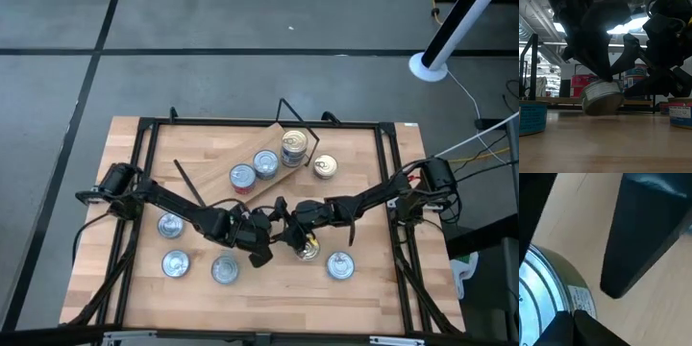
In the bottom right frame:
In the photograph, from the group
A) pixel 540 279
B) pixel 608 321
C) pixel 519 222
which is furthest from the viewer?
pixel 608 321

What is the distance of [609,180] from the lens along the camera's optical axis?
215mm

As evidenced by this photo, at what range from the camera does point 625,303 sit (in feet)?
0.631

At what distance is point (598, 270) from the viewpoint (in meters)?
0.195

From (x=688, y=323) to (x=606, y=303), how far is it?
0.174 feet

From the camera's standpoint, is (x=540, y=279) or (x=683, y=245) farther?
(x=683, y=245)

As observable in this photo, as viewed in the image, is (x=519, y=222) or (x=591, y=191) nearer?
(x=519, y=222)

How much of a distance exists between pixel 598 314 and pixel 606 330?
101 millimetres

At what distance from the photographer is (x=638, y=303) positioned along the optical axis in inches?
7.66

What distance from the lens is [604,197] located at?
0.211 m

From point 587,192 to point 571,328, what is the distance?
5.43 inches

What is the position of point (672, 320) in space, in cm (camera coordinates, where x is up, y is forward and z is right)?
(-3.8, 19.7, 4.0)

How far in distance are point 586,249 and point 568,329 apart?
0.114m

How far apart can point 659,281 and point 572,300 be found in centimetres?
9.9

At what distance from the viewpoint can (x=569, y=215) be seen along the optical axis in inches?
7.93

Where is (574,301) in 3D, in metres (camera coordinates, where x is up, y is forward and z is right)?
(-0.017, 0.117, -0.013)

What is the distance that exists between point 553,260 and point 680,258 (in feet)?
0.381

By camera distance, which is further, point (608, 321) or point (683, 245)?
point (683, 245)

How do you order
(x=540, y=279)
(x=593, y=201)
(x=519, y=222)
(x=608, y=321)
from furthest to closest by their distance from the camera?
(x=593, y=201) → (x=608, y=321) → (x=540, y=279) → (x=519, y=222)

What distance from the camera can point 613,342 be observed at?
80 millimetres

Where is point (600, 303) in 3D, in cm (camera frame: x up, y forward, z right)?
(-2.8, 18.9, -0.4)

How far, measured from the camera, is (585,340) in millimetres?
79

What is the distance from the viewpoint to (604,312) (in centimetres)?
18.8
